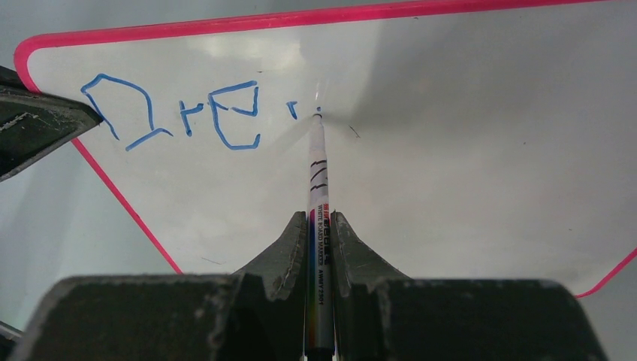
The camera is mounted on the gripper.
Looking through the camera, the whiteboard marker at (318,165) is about 16.0 cm away.
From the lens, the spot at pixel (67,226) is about 41.5 cm away.
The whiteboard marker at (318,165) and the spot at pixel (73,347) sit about 13.5 cm from each other.
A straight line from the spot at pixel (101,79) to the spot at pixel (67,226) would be 33.8 cm long.
